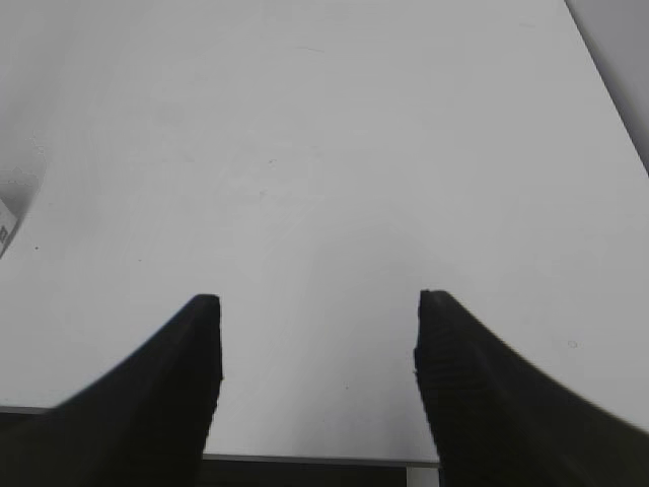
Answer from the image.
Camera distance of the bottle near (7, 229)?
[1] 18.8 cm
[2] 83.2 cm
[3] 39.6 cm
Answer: 3
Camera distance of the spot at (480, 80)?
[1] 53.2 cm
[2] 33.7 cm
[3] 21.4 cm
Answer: 1
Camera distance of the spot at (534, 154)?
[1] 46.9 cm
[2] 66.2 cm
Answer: 1
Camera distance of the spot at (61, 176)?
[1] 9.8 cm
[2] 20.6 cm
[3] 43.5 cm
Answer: 3
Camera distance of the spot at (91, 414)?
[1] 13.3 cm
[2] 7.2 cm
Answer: 2
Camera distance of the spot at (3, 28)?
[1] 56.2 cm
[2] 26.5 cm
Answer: 1
